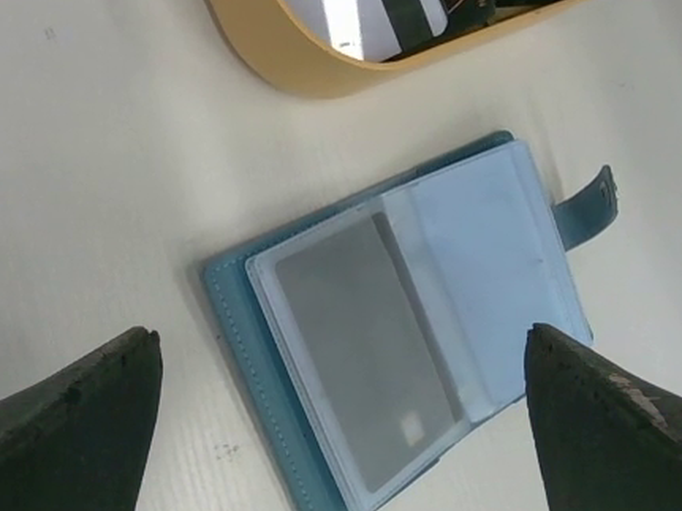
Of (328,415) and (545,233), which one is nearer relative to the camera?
(328,415)

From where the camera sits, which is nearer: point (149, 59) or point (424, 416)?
point (149, 59)

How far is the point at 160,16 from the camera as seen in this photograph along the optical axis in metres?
0.223

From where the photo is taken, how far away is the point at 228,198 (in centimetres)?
22.8

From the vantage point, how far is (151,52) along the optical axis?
0.720 ft

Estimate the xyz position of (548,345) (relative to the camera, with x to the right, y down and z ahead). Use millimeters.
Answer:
(40, 17, 131)

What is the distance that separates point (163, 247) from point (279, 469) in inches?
3.23

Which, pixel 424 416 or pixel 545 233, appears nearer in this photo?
pixel 424 416

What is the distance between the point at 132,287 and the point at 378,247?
87 mm

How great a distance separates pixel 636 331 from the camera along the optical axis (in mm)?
336

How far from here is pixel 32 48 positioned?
0.200 metres

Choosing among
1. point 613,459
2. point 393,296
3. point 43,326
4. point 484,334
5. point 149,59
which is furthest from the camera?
point 484,334

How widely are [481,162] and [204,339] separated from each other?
132 mm

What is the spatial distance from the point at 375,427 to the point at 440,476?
4.6 centimetres

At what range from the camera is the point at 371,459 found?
0.232m

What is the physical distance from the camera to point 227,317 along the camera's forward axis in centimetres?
21.5

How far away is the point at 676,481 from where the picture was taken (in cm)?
7.9

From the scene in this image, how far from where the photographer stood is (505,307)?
274mm

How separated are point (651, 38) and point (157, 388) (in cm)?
34.1

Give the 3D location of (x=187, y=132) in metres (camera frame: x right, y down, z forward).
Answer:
(-0.050, -0.040, 0.223)

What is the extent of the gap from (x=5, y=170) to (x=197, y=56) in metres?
0.072

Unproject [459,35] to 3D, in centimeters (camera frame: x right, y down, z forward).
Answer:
(4.4, -8.1, 25.1)

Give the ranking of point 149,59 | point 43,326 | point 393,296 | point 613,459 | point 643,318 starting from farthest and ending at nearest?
point 643,318
point 393,296
point 149,59
point 43,326
point 613,459
